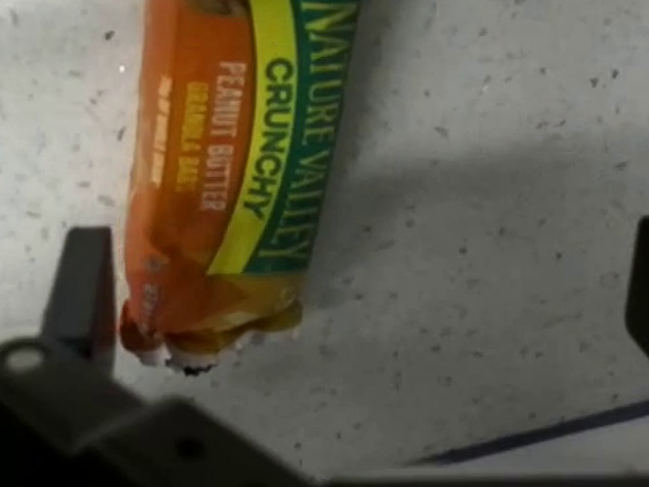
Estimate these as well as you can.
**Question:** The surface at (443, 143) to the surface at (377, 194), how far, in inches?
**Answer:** Looks like 0.8 in.

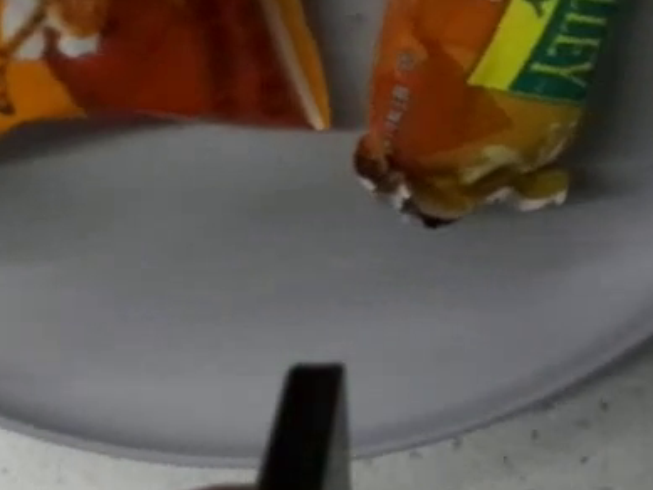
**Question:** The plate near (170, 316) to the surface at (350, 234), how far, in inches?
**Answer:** Looks like 1.7 in.

